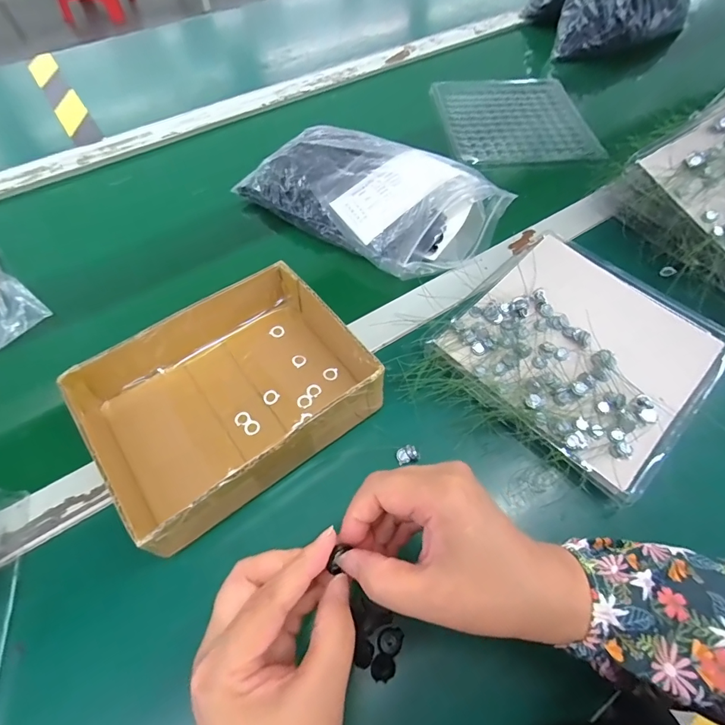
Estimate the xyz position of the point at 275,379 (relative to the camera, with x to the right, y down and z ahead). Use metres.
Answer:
(-0.079, 0.015, 0.380)

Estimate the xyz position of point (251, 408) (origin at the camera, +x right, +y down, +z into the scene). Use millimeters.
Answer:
(-97, 40, 365)

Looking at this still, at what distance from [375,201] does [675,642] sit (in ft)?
1.434

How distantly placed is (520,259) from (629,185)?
170 mm

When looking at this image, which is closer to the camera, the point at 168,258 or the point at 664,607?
the point at 664,607

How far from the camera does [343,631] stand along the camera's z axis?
0.196m

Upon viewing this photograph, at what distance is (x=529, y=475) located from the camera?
1.132 feet

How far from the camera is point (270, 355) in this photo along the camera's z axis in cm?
39.4

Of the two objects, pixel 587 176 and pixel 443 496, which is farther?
pixel 587 176

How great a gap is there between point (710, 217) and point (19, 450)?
2.228 ft

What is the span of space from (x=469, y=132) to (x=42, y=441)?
25.67 inches

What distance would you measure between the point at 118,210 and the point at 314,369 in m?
0.412

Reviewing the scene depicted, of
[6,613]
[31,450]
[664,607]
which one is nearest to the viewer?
[664,607]

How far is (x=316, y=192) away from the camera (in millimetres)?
473

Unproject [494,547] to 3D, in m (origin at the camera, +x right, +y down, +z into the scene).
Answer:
(0.062, 0.087, 0.196)

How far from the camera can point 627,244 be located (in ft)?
1.478

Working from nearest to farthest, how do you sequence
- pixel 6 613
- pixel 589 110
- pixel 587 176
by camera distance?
pixel 6 613 → pixel 587 176 → pixel 589 110

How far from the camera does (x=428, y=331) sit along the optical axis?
0.396 m

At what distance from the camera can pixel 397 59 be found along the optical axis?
724 millimetres

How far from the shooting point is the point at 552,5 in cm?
76.6

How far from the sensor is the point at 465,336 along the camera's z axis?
1.253 feet

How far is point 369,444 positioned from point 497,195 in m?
0.331

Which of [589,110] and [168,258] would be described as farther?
[589,110]
